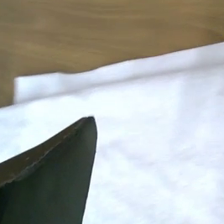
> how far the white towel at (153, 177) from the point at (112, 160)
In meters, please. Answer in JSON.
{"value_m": 0.058}
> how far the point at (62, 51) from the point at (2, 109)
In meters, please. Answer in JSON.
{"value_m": 0.130}
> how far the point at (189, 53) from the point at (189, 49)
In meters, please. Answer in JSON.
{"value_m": 0.004}
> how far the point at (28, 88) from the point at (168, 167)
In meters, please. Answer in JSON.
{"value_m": 0.266}
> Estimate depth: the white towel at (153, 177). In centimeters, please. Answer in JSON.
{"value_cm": 35.3}
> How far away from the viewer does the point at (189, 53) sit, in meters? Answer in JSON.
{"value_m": 0.348}
